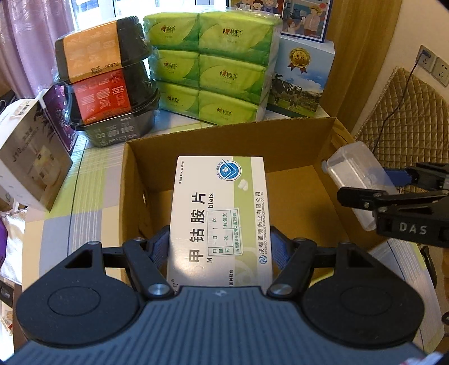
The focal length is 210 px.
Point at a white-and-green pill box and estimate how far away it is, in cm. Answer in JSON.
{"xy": [220, 216], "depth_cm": 14.2}
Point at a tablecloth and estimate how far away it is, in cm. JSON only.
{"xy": [83, 191], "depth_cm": 35.4}
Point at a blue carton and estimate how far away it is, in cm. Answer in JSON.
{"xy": [303, 81], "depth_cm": 41.3}
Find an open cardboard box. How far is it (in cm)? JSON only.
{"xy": [134, 196], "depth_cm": 24.2}
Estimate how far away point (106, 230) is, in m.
0.313
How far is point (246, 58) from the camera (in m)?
0.318
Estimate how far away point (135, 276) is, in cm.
6.8
